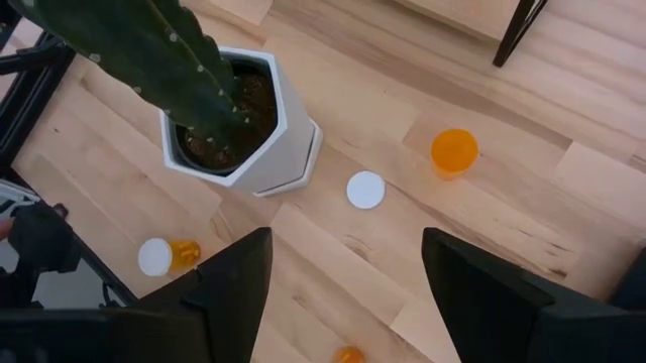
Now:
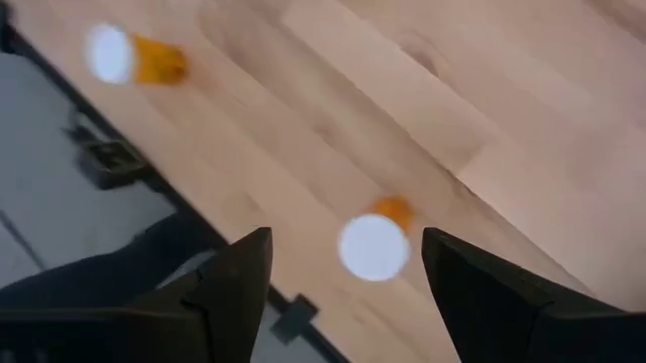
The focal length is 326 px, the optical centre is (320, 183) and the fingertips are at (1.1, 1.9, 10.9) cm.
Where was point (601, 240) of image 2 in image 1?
out of view
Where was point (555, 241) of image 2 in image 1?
out of view
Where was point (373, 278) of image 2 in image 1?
out of view
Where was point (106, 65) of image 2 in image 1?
[153, 265]
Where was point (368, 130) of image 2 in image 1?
[330, 298]
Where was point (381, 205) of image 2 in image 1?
[342, 354]
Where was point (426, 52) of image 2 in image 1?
[360, 248]
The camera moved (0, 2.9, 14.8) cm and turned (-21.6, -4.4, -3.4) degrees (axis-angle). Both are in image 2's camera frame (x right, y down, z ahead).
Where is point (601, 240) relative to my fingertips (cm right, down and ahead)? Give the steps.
Same point in image 1: out of view, so can't triangulate
Estimated depth ≈ 22.1 cm
Right of the camera ≈ 19.3 cm
Down from the camera ≈ 3.9 cm
Offset = (right, down, depth) − fingertips = (19.3, 3.9, 22.1) − (1.1, 1.9, 10.9) = (18.2, 2.0, 11.2) cm
Would the fingertips close on that exact spot? no
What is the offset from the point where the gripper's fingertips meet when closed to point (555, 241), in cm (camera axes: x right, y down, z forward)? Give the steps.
Same point in image 1: out of view, so can't triangulate
Estimated depth ≈ 23.1 cm
Right of the camera ≈ 16.9 cm
Down from the camera ≈ 4.1 cm
Offset = (right, down, depth) − fingertips = (16.9, 4.1, 23.1) − (1.1, 1.9, 10.9) = (15.8, 2.2, 12.2) cm
Would the fingertips close on that exact spot? no
